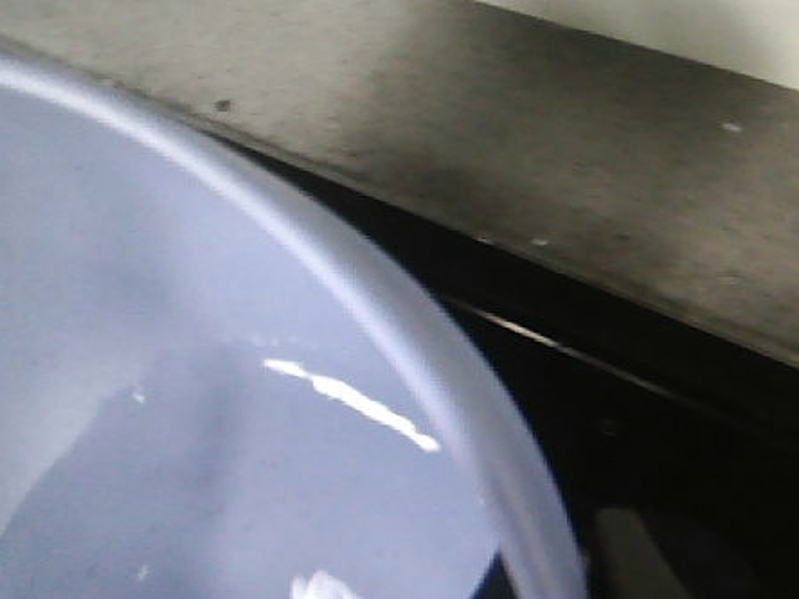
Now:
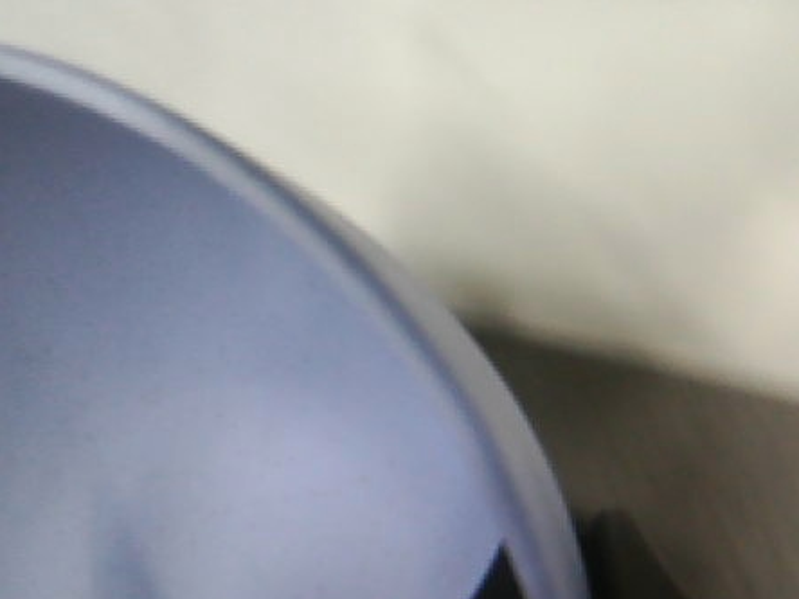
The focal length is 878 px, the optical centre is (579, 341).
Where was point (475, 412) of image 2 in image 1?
moved
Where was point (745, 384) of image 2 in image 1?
out of view
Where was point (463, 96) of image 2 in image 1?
out of view
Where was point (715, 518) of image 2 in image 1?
out of view
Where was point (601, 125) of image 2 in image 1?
out of view
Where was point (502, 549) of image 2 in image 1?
on the gripper
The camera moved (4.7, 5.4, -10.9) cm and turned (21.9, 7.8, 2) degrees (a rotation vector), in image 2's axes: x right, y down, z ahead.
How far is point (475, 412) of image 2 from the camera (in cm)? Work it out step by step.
Same point in image 1: it moved, so can't triangulate
Depth ~ 10.1 cm
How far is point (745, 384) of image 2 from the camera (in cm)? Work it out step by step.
Same point in image 1: out of view, so can't triangulate
Depth ~ 44.3 cm
